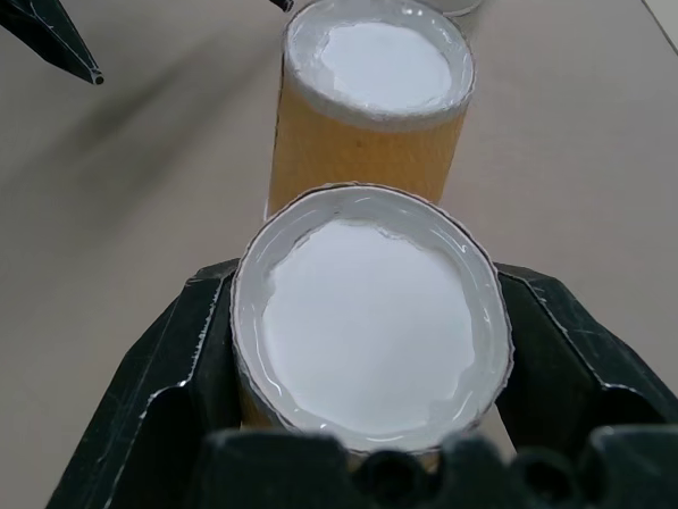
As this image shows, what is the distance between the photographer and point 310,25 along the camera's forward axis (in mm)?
108

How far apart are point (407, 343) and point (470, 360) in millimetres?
10

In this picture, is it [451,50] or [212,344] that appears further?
[451,50]

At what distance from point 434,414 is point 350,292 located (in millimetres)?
23

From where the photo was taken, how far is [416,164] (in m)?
0.114

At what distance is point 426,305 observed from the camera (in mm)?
75

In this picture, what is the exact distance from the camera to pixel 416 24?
0.112 metres

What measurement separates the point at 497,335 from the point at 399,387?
0.018 meters

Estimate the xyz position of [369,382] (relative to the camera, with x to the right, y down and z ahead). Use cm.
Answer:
(0.5, 2.0, 6.9)

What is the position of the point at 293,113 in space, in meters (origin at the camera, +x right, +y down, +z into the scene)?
(-0.011, -0.033, 0.105)

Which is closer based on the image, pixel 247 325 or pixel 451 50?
pixel 247 325

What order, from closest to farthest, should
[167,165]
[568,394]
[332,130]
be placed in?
1. [568,394]
2. [332,130]
3. [167,165]

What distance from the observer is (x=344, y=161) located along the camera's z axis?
10.7 centimetres

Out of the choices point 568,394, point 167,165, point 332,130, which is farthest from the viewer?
point 167,165

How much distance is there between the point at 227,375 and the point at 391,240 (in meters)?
0.037

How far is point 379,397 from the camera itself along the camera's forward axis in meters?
0.068

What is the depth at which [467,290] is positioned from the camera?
0.076 metres

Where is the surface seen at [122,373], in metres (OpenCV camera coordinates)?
(-0.030, 0.016, 0.060)

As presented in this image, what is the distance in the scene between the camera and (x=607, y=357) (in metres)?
0.062

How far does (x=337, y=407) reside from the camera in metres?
0.067

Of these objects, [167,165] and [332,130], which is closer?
[332,130]
